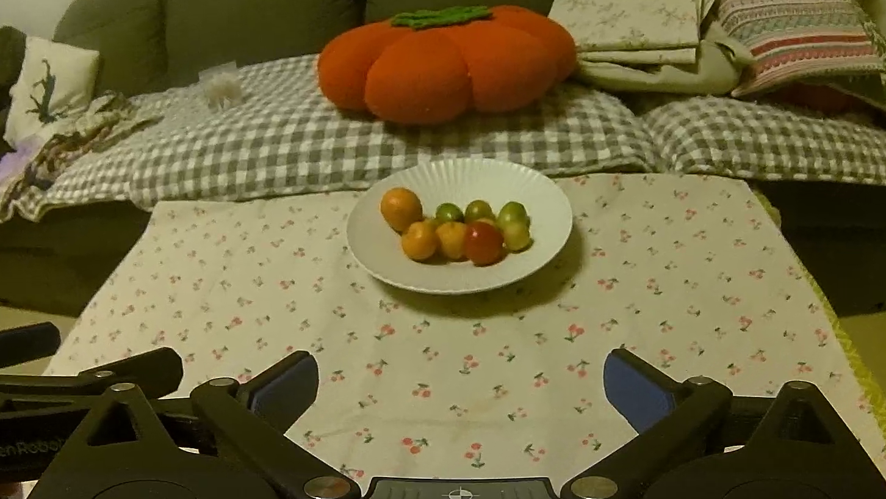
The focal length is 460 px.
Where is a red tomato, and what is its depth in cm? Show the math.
Position in the image: (483, 240)
Edges: (484, 222), (484, 265)
Apparent span = 265 - 222 = 43 px
True span ≈ 3.8 cm
Depth = focal length × true span / apparent span = 460 × 3.8 / 43 = 40.7 cm
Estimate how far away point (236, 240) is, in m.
0.499
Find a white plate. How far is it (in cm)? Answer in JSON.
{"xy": [439, 182], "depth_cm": 50.1}
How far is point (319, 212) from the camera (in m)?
0.526
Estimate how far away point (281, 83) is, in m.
0.792
